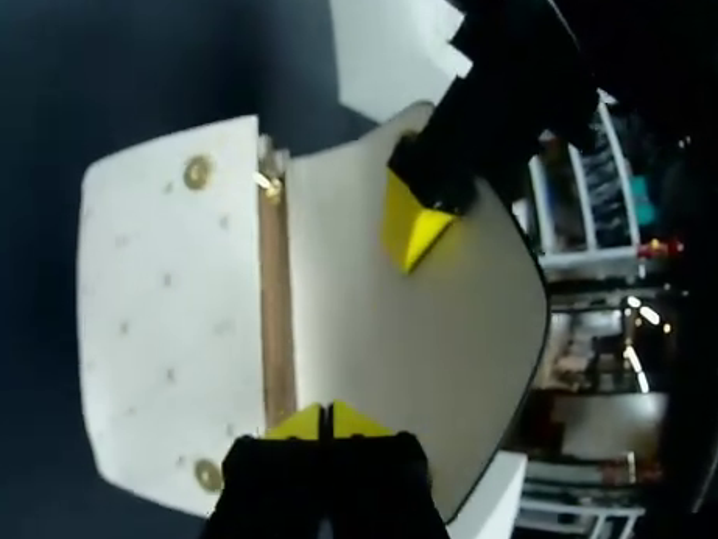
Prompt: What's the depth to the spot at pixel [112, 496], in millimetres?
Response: 151

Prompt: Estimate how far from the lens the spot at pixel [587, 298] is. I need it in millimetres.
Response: 2285

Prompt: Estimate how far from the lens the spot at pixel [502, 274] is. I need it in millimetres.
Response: 107

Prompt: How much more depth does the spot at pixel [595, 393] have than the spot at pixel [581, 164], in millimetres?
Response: 1127

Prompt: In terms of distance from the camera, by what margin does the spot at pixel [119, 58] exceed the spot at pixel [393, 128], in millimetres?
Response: 32

